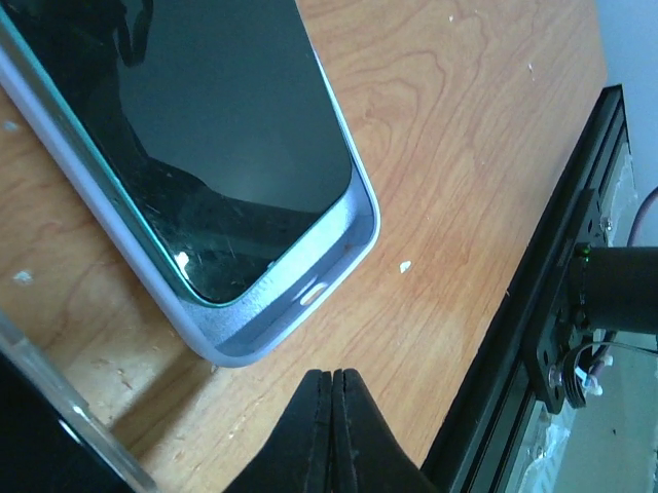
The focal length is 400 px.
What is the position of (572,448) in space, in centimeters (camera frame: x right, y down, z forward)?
(20.0, 16.3, 32.3)

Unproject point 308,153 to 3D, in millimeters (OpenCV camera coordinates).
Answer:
(-5, -28, 118)

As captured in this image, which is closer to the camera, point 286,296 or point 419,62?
point 286,296

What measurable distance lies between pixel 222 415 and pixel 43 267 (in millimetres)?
60

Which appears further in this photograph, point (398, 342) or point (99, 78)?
point (398, 342)

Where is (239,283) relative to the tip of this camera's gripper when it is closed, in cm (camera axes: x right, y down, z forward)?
(-2.2, -2.6, 0.3)

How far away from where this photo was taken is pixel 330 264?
0.13m

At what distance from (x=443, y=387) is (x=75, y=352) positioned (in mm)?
162

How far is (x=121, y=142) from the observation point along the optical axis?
0.259 feet

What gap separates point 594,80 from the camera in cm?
41.2

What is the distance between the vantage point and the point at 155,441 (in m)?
0.10

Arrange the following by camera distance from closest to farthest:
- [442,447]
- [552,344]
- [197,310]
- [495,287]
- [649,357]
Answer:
[197,310], [442,447], [495,287], [552,344], [649,357]

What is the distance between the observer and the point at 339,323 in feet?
0.48

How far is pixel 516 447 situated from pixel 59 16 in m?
0.29

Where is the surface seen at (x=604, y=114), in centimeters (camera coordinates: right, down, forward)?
(30.2, -14.5, 43.2)

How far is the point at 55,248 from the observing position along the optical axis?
84mm

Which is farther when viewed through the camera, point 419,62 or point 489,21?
point 489,21

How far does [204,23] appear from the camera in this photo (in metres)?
0.10

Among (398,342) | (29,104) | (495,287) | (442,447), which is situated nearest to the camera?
(29,104)

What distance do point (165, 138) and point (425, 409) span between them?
15.9 centimetres

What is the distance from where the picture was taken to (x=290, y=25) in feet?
0.38

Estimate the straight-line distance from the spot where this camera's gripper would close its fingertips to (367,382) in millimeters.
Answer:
65

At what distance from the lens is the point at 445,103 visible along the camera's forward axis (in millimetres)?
199

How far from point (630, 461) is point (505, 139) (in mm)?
485

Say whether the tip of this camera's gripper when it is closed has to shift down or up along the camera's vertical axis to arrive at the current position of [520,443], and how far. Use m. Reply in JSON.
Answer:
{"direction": "down", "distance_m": 0.089}

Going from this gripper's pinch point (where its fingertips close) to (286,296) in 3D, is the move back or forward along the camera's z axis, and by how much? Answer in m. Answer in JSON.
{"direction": "forward", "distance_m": 0.022}

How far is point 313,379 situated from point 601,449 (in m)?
0.45
